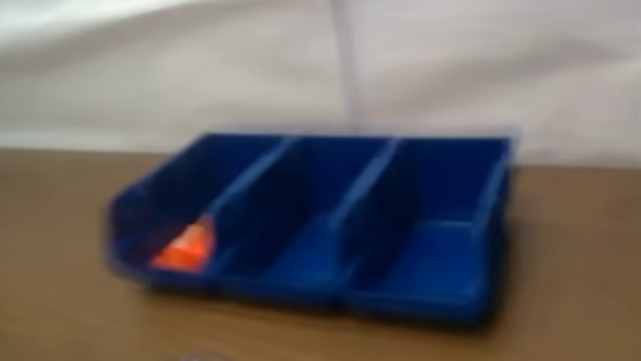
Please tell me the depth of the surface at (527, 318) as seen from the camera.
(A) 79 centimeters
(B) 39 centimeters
B
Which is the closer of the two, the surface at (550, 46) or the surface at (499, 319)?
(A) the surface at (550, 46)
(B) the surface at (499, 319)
B
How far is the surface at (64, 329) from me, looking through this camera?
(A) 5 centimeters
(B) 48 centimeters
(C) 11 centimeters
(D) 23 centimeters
B
